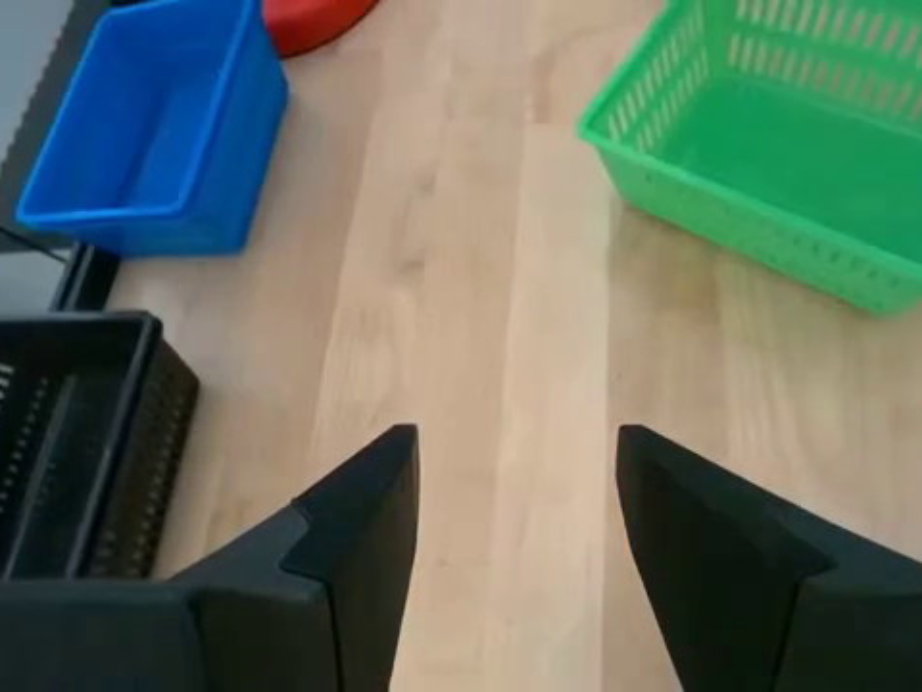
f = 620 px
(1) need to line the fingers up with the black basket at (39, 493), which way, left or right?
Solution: left
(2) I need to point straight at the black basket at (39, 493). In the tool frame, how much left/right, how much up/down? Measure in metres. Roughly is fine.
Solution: 0.23 m left, then 0.13 m down
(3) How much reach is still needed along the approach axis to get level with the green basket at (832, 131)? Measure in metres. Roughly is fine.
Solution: about 0.20 m
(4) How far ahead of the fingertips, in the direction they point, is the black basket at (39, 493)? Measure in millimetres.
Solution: about 184 mm
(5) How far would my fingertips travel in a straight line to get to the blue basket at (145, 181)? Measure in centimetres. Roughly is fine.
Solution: about 38 cm
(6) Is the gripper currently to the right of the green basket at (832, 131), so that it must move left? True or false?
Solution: false
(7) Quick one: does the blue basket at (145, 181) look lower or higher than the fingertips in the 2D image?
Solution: higher
